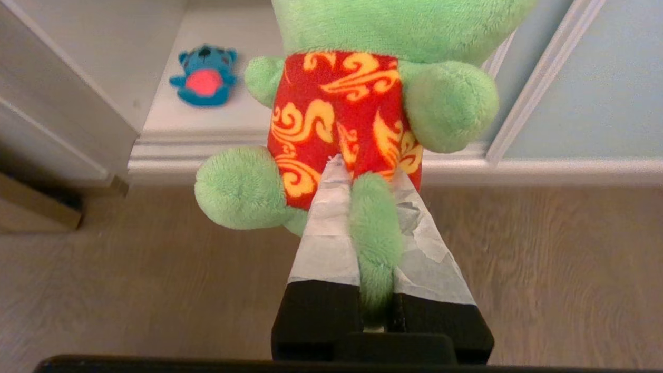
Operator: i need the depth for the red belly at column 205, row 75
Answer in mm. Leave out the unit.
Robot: 786
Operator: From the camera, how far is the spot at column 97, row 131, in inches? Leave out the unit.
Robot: 28.2
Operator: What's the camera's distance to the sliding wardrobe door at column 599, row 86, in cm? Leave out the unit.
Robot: 49.9
